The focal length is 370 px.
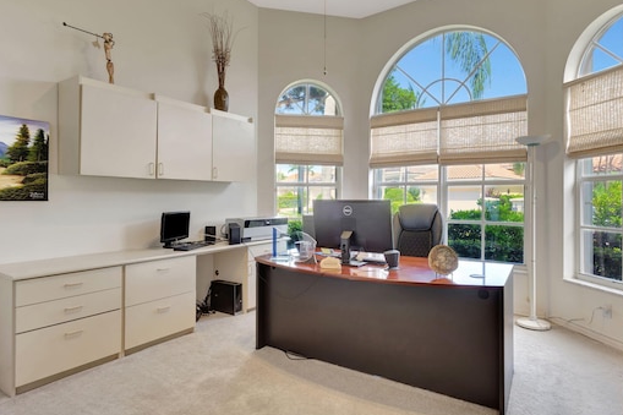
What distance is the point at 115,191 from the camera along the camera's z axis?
134 inches

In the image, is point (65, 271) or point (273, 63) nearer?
point (65, 271)

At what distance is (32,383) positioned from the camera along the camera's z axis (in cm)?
254

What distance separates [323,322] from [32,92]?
9.28ft

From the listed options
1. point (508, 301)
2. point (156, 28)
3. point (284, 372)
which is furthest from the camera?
point (156, 28)

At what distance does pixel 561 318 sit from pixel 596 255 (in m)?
0.71

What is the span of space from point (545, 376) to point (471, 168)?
2.35m

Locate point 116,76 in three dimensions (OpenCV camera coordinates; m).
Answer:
(-1.76, -1.20, 3.38)

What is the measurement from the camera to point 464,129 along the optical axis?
416 centimetres

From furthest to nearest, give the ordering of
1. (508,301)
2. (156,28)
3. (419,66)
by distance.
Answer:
(419,66), (156,28), (508,301)

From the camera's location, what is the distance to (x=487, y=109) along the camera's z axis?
3988 mm

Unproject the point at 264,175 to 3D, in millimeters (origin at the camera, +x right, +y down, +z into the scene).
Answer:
(-598, -424, 4823)

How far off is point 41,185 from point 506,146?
14.2 ft

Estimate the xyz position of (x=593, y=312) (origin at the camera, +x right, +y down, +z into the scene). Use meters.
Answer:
(2.55, 0.95, 3.23)

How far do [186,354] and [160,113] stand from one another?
2102mm

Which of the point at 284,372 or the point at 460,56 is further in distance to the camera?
the point at 460,56

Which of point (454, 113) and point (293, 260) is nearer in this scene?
point (293, 260)

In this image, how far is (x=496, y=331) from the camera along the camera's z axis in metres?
2.15

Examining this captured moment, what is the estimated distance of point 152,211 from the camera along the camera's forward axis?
12.2ft

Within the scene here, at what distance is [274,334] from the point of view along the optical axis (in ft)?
10.2

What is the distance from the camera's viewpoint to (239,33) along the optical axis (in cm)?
454

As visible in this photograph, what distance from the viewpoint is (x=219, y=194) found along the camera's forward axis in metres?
4.36

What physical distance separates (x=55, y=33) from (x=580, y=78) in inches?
180
